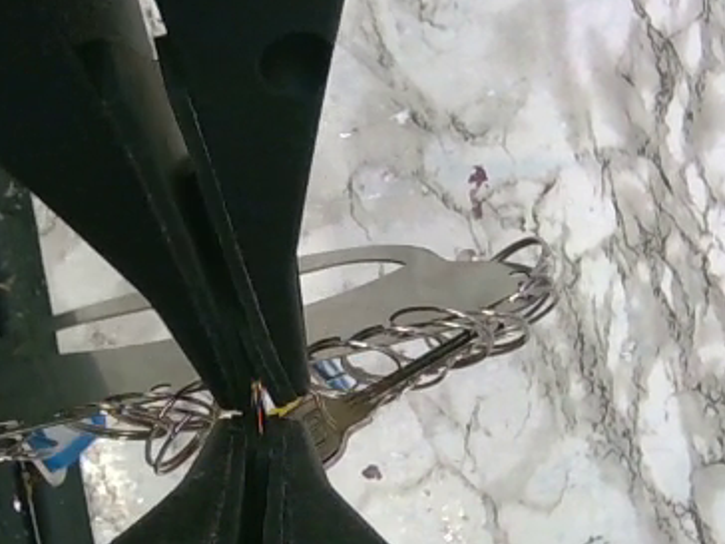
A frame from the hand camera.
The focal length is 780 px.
Operator: I'd like to know the distance between point column 285, row 315 and point column 152, row 525. (Unit: centimetres) Leave out the unit.
Robot: 4.4
Operator: Farther one, point column 333, row 210 or point column 267, row 224?
Robot: point column 333, row 210
Operator: Of point column 285, row 315 and point column 122, row 90, which lies nearer to the camera?
Robot: point column 122, row 90
Operator: Depth check: which is nearer the camera, point column 152, row 525 or point column 548, row 481?
Robot: point column 152, row 525
Operator: Give me the range from the camera to point column 598, row 28. (Unit: centimetres) Leave out the unit.
Robot: 38.9
Operator: Any idea how far point column 267, row 224 is from point column 598, row 28 (centimetres)? Leave out the unit.
Robot: 32.7
